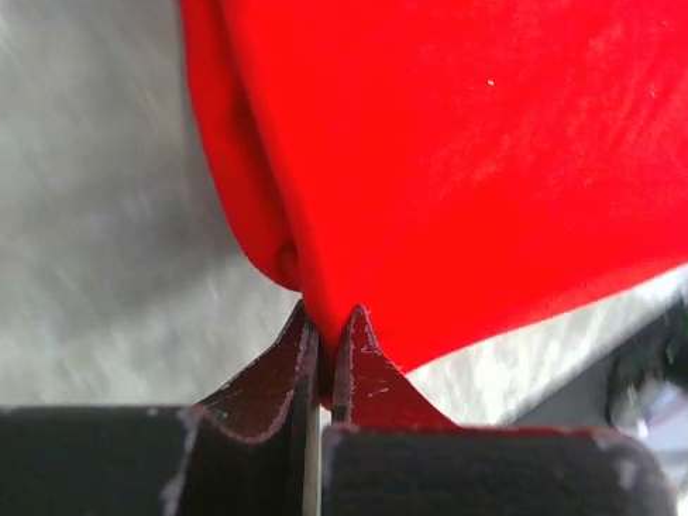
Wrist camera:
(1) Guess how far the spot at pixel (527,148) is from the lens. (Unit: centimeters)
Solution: About 22.9 centimeters.
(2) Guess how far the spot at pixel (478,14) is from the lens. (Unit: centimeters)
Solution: About 19.7 centimeters.
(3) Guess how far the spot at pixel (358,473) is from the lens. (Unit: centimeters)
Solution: About 3.2 centimeters.
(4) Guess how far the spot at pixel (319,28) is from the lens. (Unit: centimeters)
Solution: About 16.0 centimeters.
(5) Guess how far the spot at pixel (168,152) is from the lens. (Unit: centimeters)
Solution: About 15.6 centimeters.
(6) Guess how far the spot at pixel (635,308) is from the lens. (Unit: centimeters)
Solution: About 42.6 centimeters.
